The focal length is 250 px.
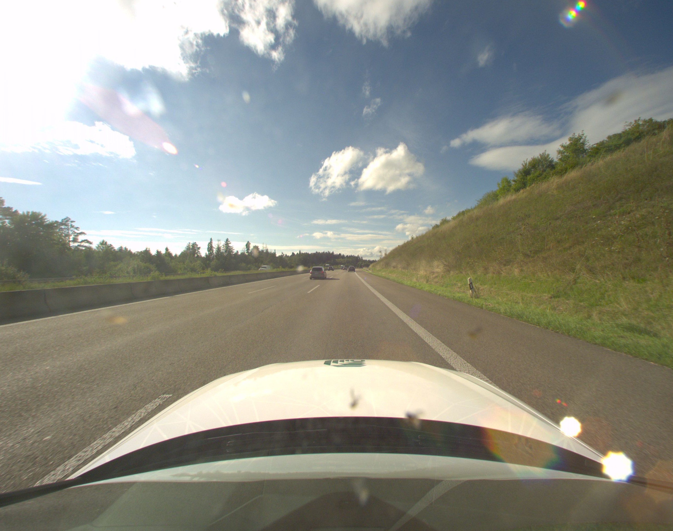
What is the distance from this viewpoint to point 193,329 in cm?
620

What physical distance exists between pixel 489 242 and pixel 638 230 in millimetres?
11001

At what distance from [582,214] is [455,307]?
11303 mm

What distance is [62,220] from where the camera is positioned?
7080 cm

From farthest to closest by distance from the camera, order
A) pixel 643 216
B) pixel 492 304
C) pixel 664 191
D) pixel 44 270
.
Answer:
pixel 44 270 > pixel 664 191 > pixel 643 216 > pixel 492 304

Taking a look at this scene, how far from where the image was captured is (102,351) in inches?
183

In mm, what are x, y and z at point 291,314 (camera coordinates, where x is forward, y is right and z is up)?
(8027, -1572, -1603)

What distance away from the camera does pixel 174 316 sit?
26.0 ft

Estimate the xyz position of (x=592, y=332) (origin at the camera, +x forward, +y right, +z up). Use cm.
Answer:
(499, 498, -134)

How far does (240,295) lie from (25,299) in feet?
24.2

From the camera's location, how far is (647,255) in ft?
26.1

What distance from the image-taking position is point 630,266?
8.04 meters

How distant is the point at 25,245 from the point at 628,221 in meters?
77.6

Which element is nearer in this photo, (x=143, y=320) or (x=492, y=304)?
(x=143, y=320)

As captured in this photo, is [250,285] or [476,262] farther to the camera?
[250,285]

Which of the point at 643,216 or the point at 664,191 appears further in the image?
the point at 664,191

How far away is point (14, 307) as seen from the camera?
8.10m

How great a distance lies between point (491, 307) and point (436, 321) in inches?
114

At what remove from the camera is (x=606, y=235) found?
10.1 metres

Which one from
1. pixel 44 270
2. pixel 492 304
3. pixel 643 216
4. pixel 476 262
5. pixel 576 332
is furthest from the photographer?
pixel 44 270

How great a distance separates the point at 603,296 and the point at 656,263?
1585 mm

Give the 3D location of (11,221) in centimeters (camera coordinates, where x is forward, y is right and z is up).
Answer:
(4708, -6170, 784)

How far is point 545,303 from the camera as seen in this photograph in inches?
356
